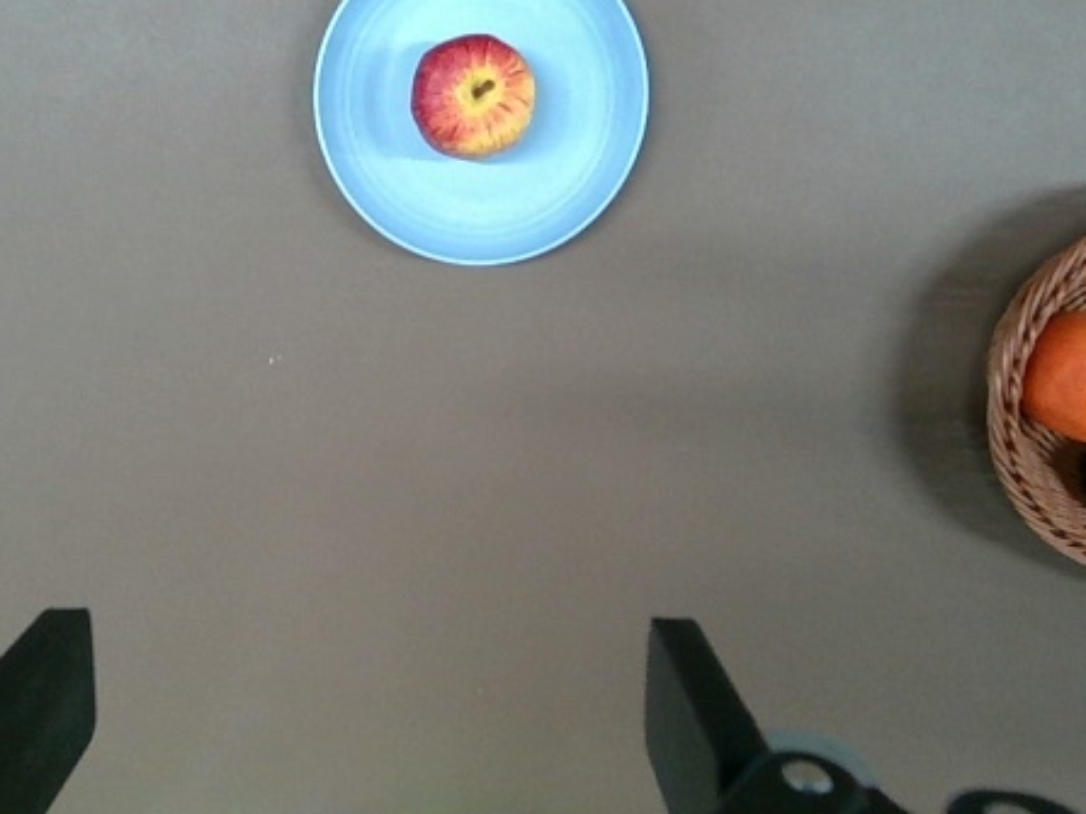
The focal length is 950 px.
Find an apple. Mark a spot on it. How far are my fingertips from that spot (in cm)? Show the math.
Where the fingertips would meet: pixel (371, 673), depth ≈ 16.4 cm
Apple: pixel (474, 86), depth ≈ 51.9 cm
Forward = object depth − fingertip depth = 51.9 − 16.4 = 35.5 cm
Right of the fingertips ≈ 3.5 cm
Down from the fingertips ≈ -18.9 cm
Total distance = √(forward² + right² + down²) = √(35.5² + 3.5² + (-18.9)²) = 40.4 cm
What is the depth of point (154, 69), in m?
0.583
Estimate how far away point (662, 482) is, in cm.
63.5
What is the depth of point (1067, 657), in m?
0.656
